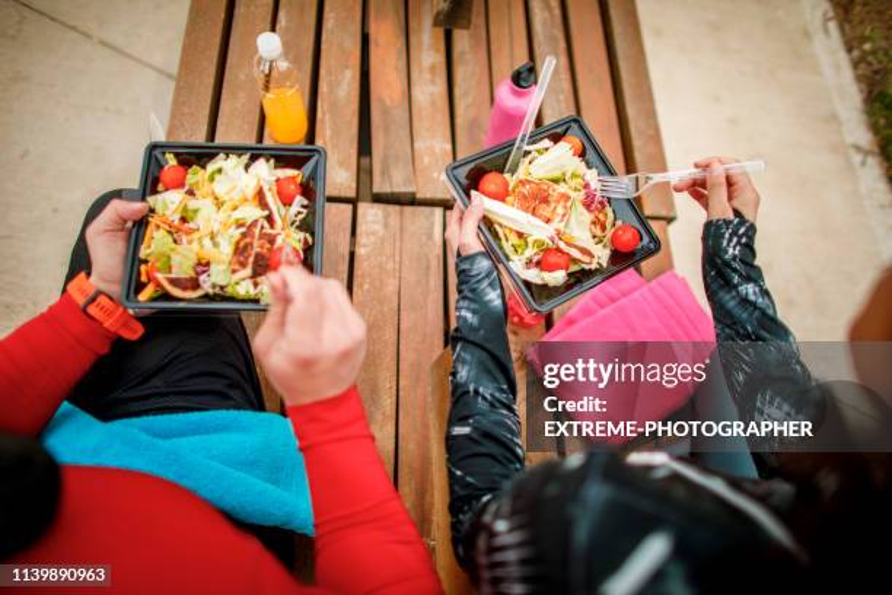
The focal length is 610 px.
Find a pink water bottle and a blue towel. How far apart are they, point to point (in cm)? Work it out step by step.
Pink water bottle: pixel (510, 104), depth ≈ 67.5 cm
Blue towel: pixel (200, 458), depth ≈ 54.8 cm
Difference in the image plane ≈ 46.5 cm
Depth difference = 67.5 − 54.8 = 12.7 cm
Total distance = √(difference in the image plane² + depth difference²) = √(46.5² + 12.7²) = 48.2 cm
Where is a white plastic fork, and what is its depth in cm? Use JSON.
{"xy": [649, 180], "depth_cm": 65.2}
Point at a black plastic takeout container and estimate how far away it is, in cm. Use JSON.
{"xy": [621, 209], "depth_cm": 65.2}
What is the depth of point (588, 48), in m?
0.87
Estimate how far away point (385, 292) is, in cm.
72.5
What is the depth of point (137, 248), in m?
0.56
